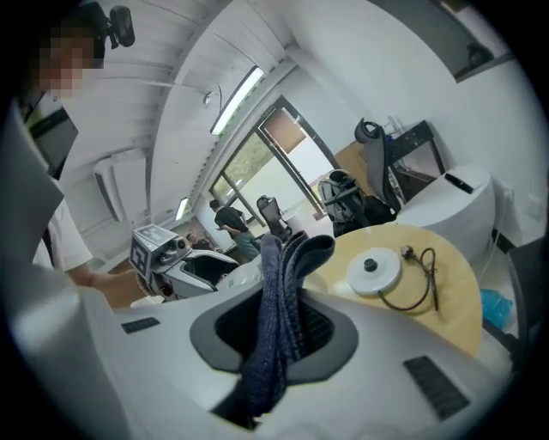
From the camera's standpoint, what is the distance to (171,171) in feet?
7.569

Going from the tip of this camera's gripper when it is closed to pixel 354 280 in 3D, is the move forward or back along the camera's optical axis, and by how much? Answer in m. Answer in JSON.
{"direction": "forward", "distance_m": 0.173}

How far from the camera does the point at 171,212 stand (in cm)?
368.6

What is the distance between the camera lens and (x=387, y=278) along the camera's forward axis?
218mm

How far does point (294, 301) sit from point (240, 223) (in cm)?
237.9

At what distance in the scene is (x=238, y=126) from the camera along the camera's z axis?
2.339 metres

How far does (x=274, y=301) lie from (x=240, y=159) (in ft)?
11.518

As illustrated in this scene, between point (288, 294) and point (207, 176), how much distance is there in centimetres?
392.5

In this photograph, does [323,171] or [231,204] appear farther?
[231,204]

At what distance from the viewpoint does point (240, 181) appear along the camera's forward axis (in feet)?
11.191

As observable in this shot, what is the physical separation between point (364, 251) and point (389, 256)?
9.5 cm

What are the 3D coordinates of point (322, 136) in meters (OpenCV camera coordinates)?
(0.778, -1.401, 1.962)

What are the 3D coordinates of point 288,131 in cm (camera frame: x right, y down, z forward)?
(23.5, -176.5, 236.3)

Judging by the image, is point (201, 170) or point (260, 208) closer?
point (260, 208)

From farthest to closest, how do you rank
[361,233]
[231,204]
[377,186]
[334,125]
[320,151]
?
[231,204] > [320,151] > [334,125] > [377,186] > [361,233]

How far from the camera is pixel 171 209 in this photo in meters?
3.522

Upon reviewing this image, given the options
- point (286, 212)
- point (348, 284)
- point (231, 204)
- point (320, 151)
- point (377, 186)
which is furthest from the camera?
point (231, 204)

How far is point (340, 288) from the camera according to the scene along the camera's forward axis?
1.005ft

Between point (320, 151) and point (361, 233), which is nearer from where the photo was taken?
point (361, 233)

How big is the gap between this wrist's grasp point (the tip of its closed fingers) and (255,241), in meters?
2.313

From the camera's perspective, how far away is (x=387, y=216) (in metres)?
0.795

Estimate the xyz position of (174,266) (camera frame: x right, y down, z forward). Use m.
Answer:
(-0.167, 0.081, 0.171)

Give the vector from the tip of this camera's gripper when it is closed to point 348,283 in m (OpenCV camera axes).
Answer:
(0.192, 0.118, 0.182)

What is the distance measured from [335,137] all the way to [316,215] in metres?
1.646

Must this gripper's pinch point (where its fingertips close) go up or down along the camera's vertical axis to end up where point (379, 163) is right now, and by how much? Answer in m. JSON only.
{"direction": "up", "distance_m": 0.405}

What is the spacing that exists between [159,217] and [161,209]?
0.453 m

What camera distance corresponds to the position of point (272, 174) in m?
2.930
